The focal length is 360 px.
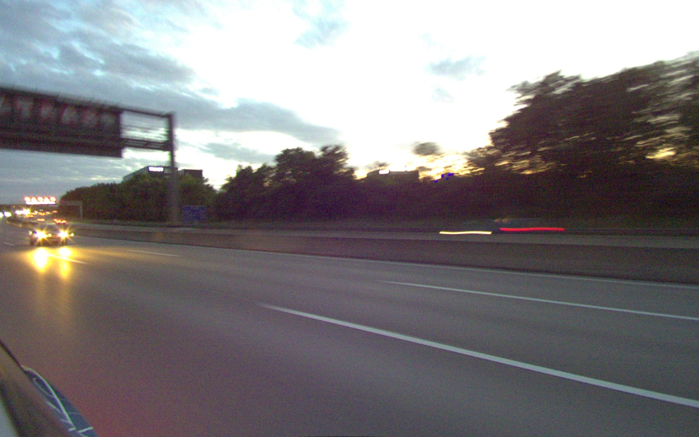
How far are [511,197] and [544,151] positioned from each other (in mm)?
4999

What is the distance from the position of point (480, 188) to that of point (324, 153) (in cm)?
2362

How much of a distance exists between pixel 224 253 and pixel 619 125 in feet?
103

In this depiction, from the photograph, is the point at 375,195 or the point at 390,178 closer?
the point at 375,195

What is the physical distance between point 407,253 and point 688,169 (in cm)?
2814

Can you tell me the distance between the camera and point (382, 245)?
14.3 metres

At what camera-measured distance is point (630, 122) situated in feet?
95.0

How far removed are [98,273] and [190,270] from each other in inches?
105

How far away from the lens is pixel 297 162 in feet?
186

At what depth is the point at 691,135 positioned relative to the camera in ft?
88.3

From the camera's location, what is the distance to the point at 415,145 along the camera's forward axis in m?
42.4

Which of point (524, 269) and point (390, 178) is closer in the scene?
point (524, 269)

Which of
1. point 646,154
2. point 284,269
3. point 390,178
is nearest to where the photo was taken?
point 284,269

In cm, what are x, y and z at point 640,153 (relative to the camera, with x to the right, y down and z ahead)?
(2439, -508, 2990)

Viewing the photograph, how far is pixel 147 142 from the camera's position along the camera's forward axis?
28.3 meters

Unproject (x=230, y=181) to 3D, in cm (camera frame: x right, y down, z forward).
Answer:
(-2212, -680, 7101)

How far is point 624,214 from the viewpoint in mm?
29458

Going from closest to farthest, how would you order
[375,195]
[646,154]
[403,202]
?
[646,154], [403,202], [375,195]

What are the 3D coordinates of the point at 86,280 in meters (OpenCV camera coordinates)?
(-7.15, 1.70, 10.08)

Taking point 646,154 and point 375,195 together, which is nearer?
point 646,154

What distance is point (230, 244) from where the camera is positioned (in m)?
21.2

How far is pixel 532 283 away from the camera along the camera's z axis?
8.62 metres

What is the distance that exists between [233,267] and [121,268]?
3892mm
